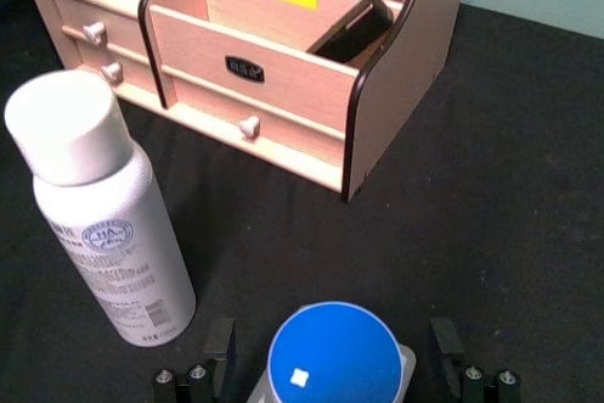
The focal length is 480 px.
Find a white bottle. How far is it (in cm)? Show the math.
Location: (97, 194)
Endpoints: (55, 233), (156, 182)
Size in pixels = sqrt((156 - 55)^2 + (233 - 182)^2) = 113 px
True size: about 4.1 cm
Distance from the camera = focal length * true size / size in pixels = 480 * 4.1 / 113 = 17.4 cm
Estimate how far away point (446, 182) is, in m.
0.333
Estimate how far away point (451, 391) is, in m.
0.138
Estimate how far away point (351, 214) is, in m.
0.313
